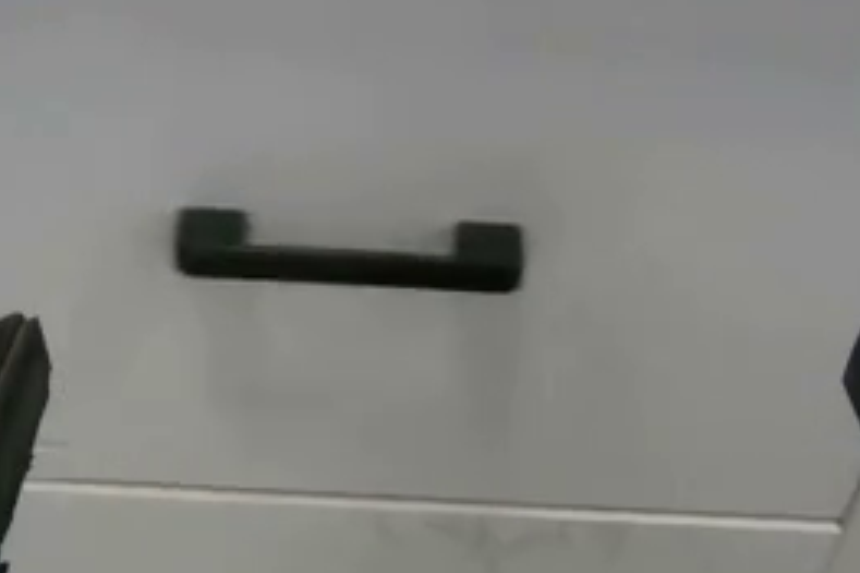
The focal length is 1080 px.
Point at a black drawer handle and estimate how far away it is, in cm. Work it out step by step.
Pixel: (348, 266)
Edge pixels: (174, 241), (523, 259)
Apparent size = sqrt((523 - 174)^2 + (259 - 241)^2) = 349 px
Physical size ≈ 9.6 cm
Depth = focal length * physical size / apparent size = 1080 * 9.6 / 349 = 29.7 cm
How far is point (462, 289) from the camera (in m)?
0.301
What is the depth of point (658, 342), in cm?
33.5
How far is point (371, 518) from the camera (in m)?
0.379
